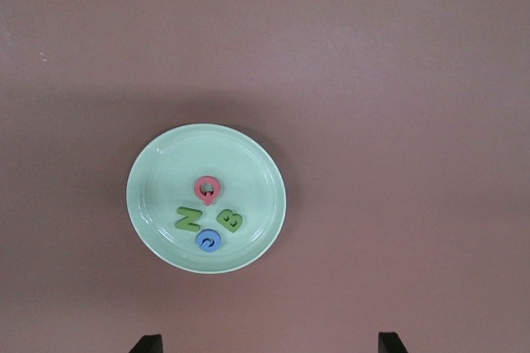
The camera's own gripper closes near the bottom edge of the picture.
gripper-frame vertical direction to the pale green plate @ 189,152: Up.
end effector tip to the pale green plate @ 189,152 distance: 340 millimetres.
